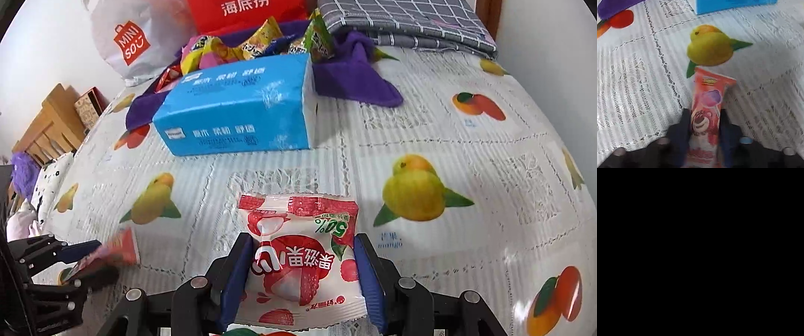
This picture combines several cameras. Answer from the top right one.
Behind the long pink snack packet at x=704, y=124, at a greater camera distance, sits the spot at pixel x=634, y=91, by 1.4 in.
From the lens, the spot at pixel x=648, y=18 is about 7.3 in away.
Looking at the spot at pixel x=672, y=131 and the spot at pixel x=795, y=54, what sits nearer the lens is the spot at pixel x=672, y=131.
The camera sees the spot at pixel x=641, y=34 at a depth of 6.8 in.
The distance from the camera to the spot at pixel x=717, y=35 comes out to 6.6 in.
The picture puts the spot at pixel x=674, y=6 at a depth of 7.7 in.
